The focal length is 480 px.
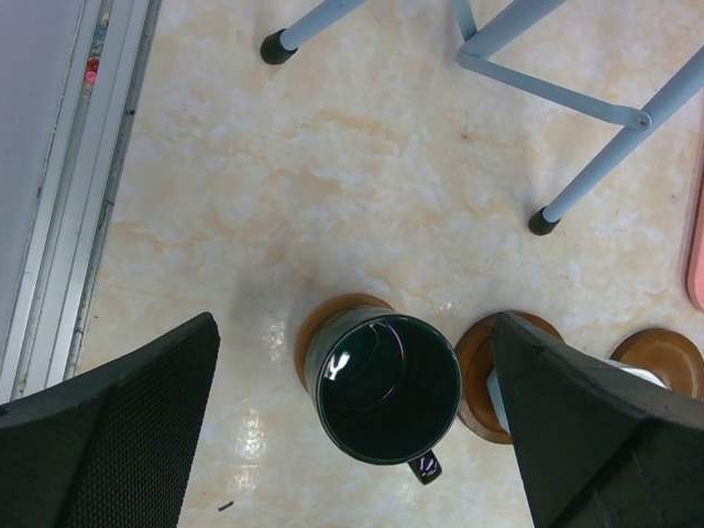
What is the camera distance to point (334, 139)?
355mm

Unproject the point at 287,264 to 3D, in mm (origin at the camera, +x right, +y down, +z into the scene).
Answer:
(-47, 0, 350)

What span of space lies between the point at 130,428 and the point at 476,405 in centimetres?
32.9

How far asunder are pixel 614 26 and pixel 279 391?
1.367 feet

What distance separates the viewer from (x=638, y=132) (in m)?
0.255

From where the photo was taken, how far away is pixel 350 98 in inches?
14.03

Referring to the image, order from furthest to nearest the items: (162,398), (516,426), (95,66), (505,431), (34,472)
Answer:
(505,431)
(95,66)
(516,426)
(162,398)
(34,472)

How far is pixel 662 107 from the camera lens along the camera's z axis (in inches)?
9.30

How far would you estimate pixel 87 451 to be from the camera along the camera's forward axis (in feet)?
0.251

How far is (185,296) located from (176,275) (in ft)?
0.052

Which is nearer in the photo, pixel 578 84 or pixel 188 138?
pixel 188 138

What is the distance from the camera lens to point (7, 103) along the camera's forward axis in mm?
312

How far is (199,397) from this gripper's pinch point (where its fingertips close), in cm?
5.0

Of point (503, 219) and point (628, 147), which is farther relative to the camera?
point (503, 219)

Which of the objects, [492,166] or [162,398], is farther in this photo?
[492,166]

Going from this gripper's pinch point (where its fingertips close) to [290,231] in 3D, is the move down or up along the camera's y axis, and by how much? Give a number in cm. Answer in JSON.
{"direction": "up", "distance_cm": 4.3}

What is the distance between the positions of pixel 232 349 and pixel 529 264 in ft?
0.818

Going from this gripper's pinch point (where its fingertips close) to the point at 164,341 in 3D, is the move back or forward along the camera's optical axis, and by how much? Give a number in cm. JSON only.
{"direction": "back", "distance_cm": 3.3}

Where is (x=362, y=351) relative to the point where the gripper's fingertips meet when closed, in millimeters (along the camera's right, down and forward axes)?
(7, 46, 205)

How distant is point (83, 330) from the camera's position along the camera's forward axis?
1.061 feet

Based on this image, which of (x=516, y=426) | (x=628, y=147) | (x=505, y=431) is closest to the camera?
(x=516, y=426)

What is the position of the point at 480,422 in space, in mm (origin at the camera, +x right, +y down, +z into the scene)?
(103, 128, 381)

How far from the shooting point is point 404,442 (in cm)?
29.3

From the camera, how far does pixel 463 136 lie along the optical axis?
1.244 ft

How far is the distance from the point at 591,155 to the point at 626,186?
0.150 ft

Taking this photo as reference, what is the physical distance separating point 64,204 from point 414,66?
27.3 centimetres

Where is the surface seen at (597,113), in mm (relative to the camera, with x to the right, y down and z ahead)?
(137, -84, 263)
